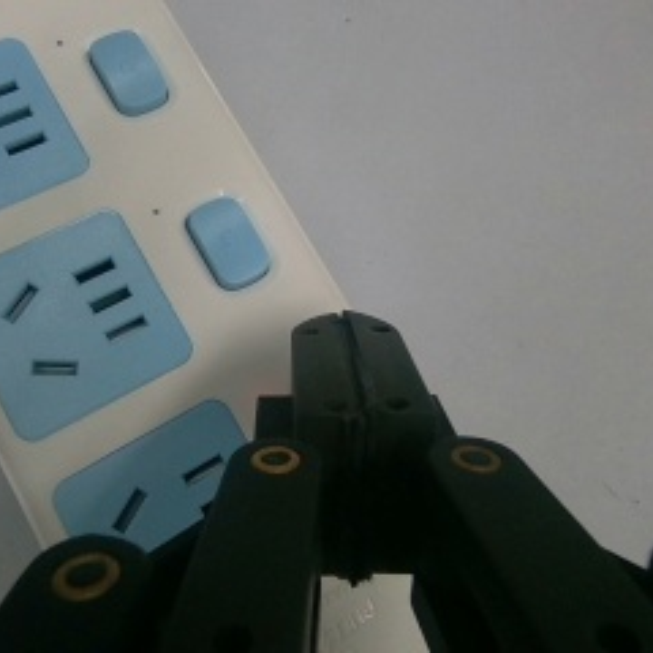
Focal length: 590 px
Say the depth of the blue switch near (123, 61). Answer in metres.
0.120 m
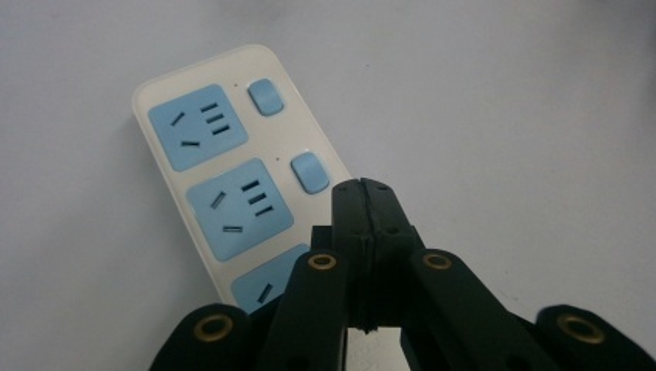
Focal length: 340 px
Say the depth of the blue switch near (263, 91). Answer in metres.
0.154 m
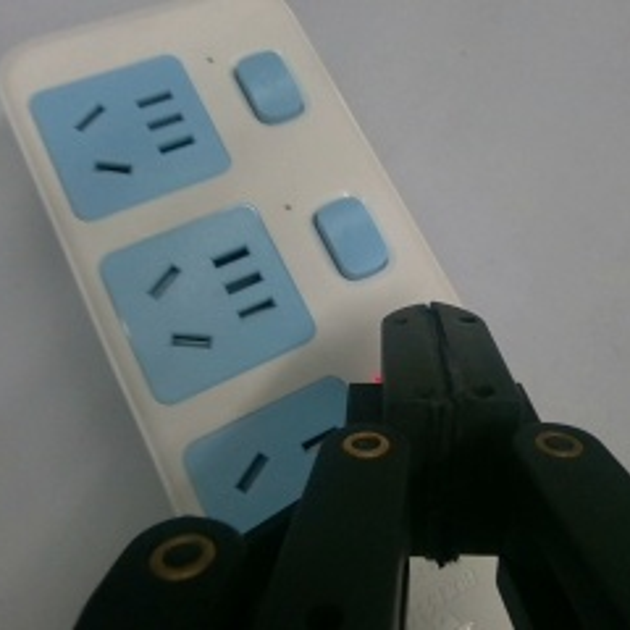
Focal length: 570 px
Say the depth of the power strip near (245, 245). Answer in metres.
0.121 m
